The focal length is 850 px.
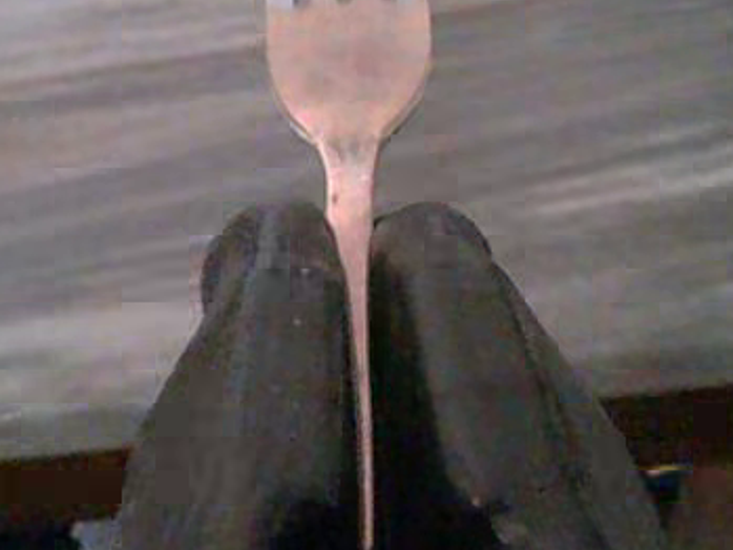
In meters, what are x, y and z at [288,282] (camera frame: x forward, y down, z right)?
(0.075, 0.000, -0.007)

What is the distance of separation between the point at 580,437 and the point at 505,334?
0.010 metres

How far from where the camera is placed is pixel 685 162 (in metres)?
0.269

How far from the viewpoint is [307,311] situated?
0.236ft

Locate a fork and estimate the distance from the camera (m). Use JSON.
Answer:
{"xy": [349, 68], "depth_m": 0.115}

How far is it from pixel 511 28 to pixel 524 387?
1.036 feet

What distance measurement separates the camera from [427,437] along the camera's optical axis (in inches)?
2.62

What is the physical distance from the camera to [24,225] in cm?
25.0

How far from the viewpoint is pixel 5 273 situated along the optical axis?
232 mm

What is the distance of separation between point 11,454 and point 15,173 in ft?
0.374

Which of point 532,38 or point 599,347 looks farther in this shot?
point 532,38

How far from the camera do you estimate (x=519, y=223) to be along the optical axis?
9.70 inches

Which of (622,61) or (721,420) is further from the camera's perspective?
(622,61)

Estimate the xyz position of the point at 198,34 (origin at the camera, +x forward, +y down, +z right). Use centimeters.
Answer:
(36.6, -10.8, -7.4)

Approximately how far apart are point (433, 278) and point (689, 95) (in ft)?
0.842

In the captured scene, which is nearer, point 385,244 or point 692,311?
point 385,244

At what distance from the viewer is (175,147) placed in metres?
0.287

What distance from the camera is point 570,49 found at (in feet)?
1.120
